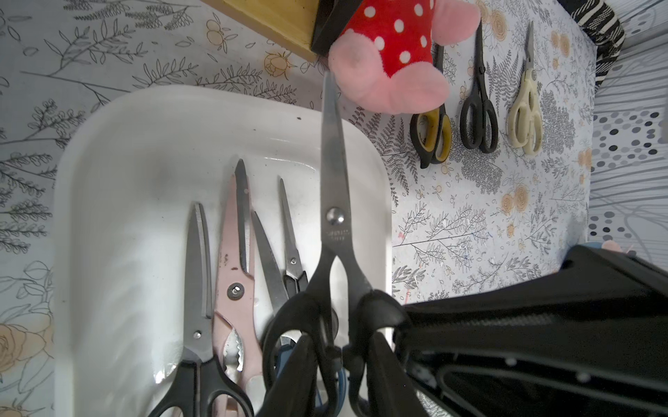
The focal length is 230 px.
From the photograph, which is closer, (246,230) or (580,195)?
(246,230)

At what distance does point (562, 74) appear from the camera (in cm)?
44.4

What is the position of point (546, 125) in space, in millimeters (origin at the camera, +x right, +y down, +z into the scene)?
(369, -141, 417)

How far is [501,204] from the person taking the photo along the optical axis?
0.351m

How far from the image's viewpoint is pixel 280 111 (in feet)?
0.426

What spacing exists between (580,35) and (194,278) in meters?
0.771

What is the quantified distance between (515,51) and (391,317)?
0.466m

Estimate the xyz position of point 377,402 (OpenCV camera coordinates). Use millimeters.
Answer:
(11, 51, 66)

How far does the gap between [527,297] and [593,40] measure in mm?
741

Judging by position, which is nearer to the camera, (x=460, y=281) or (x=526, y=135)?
(x=460, y=281)

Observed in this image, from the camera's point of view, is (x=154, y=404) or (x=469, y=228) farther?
(x=469, y=228)

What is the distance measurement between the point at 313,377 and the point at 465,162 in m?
0.312

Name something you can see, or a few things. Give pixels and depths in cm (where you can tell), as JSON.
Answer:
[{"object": "table", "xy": [470, 223], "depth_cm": 31.7}, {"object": "raised scissors", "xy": [334, 202]}, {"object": "storage box", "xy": [144, 119], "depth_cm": 10.6}, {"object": "plush toy", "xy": [390, 54], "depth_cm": 17.3}]

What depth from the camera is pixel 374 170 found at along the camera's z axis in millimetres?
163

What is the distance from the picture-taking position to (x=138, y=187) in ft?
0.476

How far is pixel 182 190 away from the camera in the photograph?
159mm

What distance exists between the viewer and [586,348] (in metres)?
0.063

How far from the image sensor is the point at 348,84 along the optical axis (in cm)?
17.3
